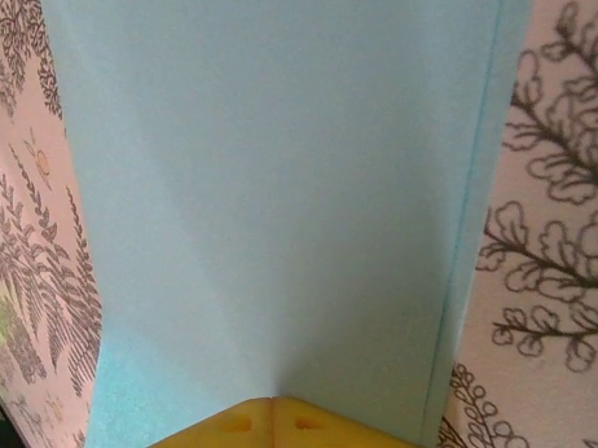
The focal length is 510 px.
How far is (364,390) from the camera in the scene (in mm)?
76

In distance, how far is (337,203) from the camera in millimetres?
69

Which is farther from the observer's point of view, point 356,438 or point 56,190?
point 56,190

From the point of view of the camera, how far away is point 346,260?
0.070 metres

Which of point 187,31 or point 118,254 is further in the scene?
point 118,254

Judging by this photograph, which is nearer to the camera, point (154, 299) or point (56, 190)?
point (154, 299)

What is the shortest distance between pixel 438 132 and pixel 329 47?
18mm

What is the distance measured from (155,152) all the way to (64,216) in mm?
65

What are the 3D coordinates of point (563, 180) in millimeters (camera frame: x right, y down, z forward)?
(24, -4, 48)

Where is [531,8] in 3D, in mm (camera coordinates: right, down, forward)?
(20, -19, 45)

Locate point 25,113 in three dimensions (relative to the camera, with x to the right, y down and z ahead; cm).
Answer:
(-7.9, -3.2, 14.2)

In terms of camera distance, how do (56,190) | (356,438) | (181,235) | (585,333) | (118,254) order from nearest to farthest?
(585,333), (356,438), (181,235), (118,254), (56,190)

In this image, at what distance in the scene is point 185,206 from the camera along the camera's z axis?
0.094 metres

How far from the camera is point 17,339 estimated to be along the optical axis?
0.815 feet

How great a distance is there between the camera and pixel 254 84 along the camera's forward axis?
73mm

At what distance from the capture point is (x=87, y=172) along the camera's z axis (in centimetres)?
12.0

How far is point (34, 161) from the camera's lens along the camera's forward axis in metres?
0.149

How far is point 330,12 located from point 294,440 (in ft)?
0.190

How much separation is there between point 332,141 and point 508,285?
0.090 feet

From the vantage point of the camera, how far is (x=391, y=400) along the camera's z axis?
0.072 meters

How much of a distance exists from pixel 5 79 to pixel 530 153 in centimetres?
14.9

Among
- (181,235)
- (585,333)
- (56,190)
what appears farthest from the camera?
(56,190)

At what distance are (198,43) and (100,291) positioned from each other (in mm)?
87
